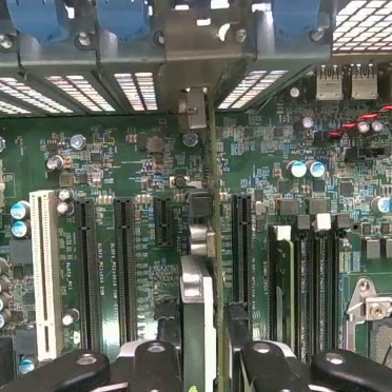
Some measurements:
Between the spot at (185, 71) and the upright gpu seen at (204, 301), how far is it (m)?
Somewhere around 0.077 metres.

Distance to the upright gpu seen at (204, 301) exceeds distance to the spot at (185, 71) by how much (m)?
Close to 0.023 metres.

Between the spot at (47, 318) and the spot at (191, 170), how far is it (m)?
Around 0.105 metres, point to point.

